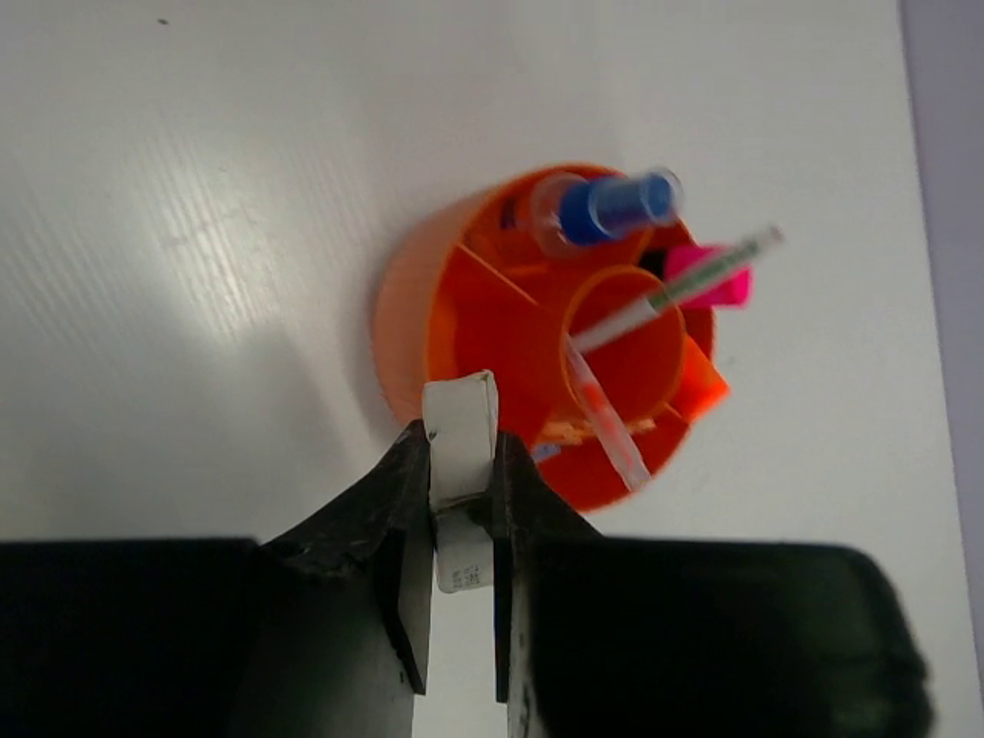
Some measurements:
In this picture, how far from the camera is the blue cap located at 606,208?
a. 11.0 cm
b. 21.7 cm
b
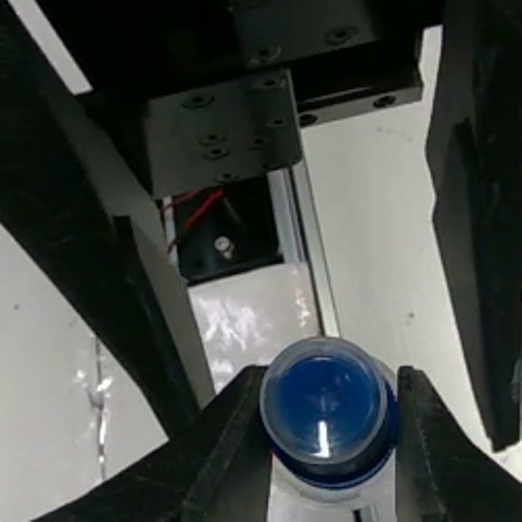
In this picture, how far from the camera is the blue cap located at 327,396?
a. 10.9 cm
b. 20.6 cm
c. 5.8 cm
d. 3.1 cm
a
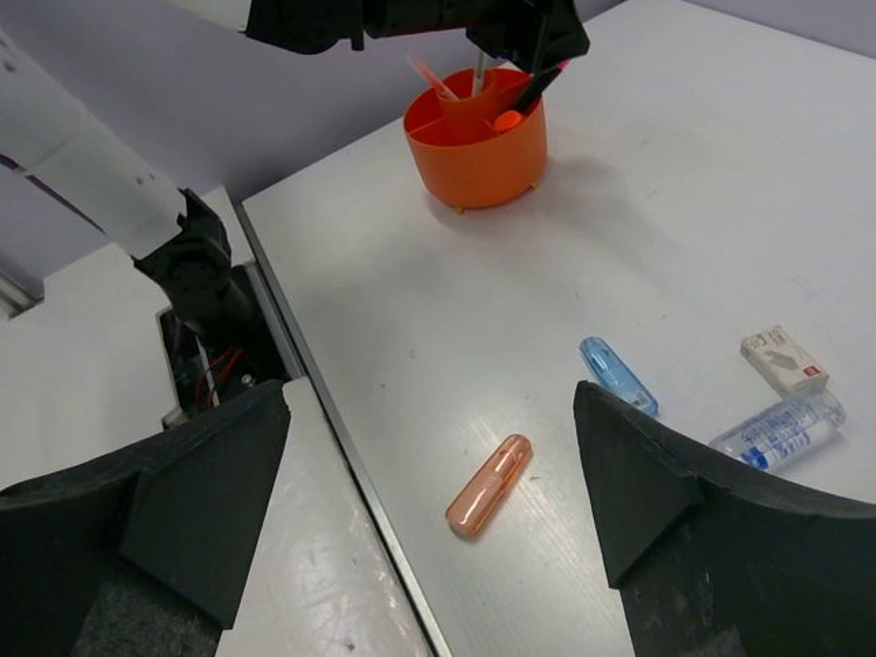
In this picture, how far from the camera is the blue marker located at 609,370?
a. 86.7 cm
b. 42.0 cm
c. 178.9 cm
b
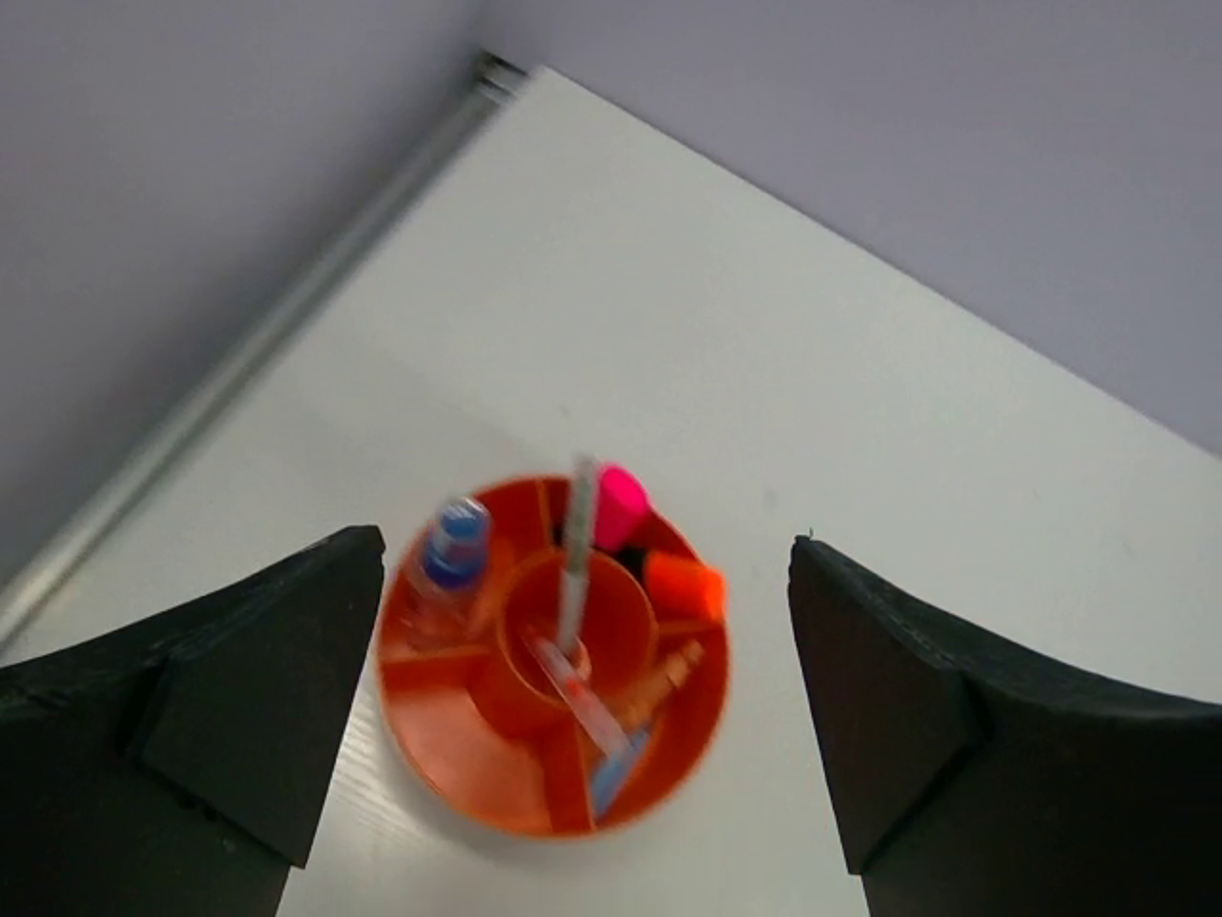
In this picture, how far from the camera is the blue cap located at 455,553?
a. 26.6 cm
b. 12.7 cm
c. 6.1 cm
a
